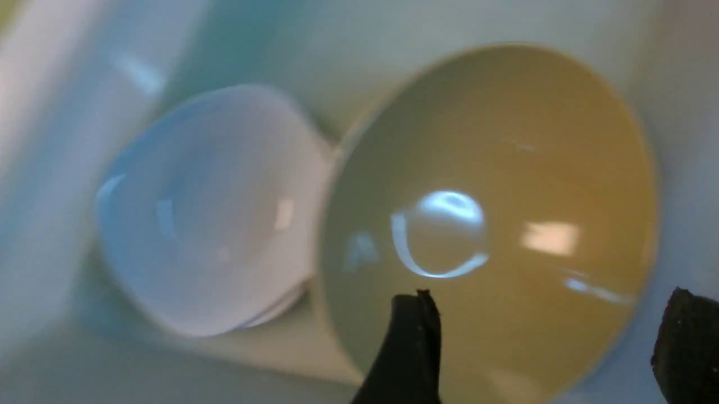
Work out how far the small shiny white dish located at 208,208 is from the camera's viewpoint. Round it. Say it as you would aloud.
thirty-three centimetres
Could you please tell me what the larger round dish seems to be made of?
Glossy ceramic or plastic
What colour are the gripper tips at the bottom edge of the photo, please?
Black
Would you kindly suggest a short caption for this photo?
Shiny dishes below a robot gripper
